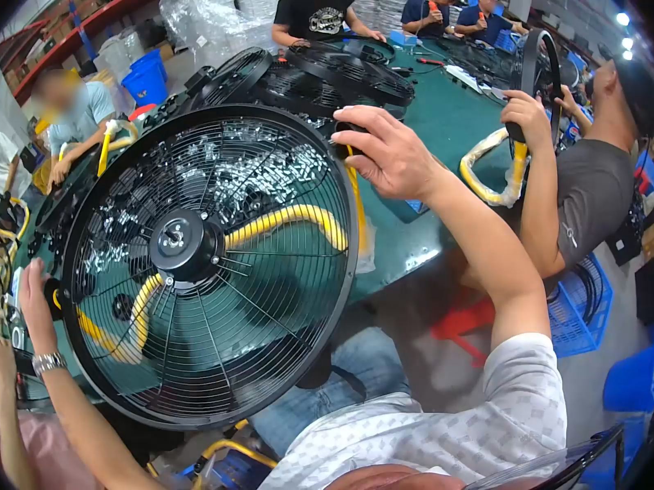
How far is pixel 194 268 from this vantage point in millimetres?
288

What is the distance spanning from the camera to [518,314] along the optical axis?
251 mm

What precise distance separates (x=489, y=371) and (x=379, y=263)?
307 millimetres

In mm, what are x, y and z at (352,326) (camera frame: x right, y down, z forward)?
(119, 382, 1132)

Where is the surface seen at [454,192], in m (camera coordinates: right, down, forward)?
(0.160, -0.066, 0.281)

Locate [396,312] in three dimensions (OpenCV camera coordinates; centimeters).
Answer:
(33.9, 32.6, 115.8)

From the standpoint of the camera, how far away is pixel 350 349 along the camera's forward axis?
0.585 m

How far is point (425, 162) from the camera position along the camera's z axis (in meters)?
0.267

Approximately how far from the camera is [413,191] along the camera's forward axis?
277 mm

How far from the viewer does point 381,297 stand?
3.907ft

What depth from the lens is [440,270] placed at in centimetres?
112.7

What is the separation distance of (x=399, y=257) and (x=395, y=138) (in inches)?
11.76

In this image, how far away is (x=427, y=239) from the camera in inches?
20.01

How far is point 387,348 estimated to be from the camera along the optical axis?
0.567 meters

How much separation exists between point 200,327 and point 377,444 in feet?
0.862
